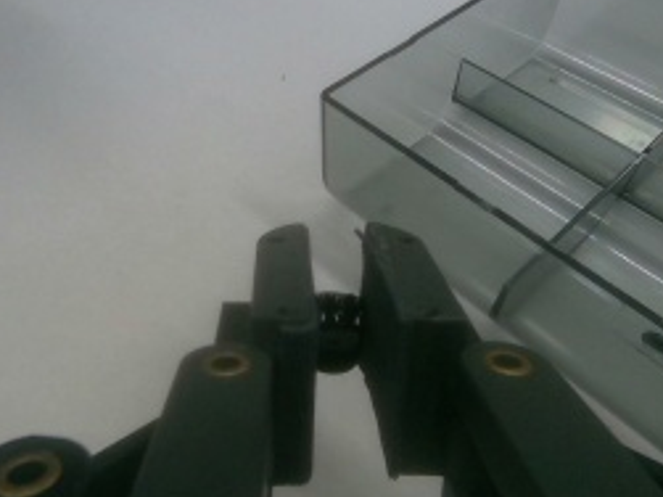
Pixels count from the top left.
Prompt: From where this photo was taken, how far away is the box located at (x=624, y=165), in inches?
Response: 6.7 in

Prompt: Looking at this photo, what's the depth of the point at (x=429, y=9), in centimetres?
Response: 24.8 cm

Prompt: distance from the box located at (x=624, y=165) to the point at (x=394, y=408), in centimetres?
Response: 12.7 cm

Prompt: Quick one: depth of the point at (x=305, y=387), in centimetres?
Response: 7.5 cm

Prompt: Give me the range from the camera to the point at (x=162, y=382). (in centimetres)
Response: 14.7 cm

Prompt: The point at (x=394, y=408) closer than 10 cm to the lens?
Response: Yes

